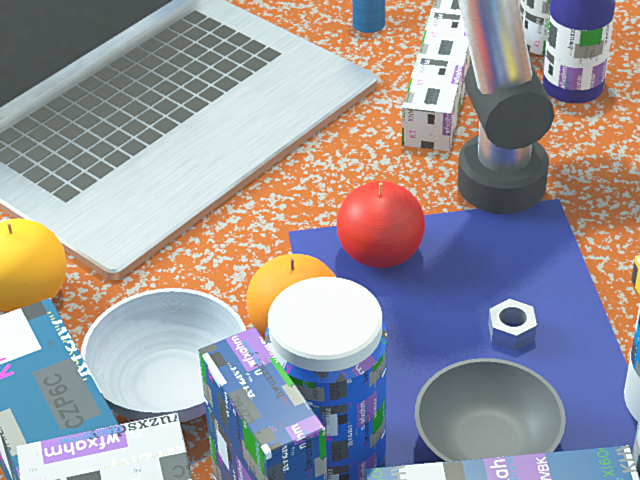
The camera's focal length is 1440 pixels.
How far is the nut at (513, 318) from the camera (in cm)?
111.7
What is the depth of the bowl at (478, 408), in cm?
98.0
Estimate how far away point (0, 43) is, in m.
1.250
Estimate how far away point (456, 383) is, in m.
1.009
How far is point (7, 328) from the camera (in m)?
0.963
